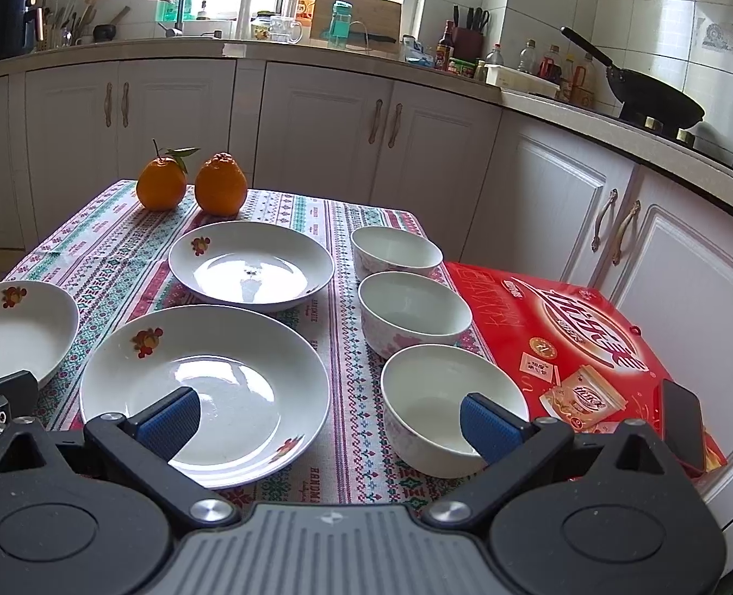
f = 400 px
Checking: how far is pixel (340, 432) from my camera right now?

29.1 cm

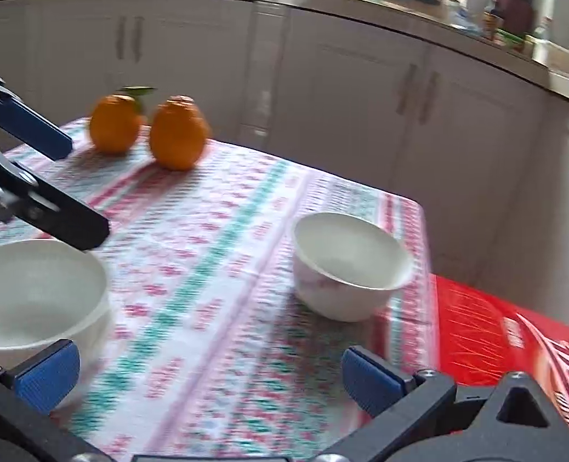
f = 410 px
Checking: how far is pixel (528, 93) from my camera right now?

92.7 cm

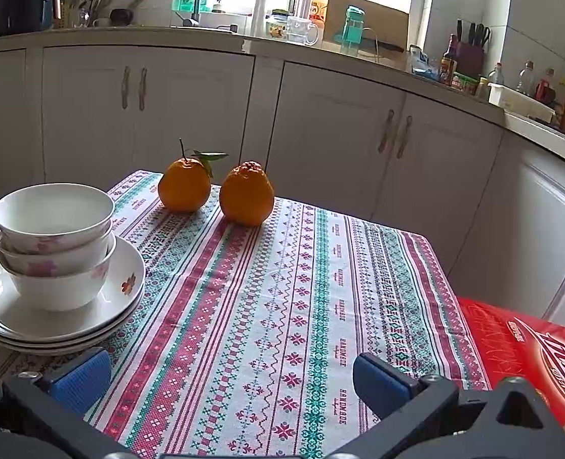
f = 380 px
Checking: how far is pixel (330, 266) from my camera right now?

51.0 cm

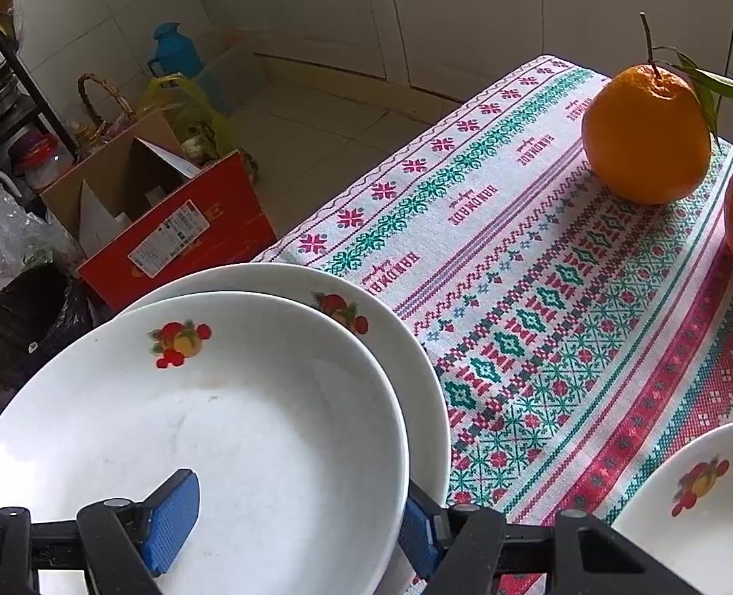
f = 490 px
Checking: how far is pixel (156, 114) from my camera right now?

88.5 cm

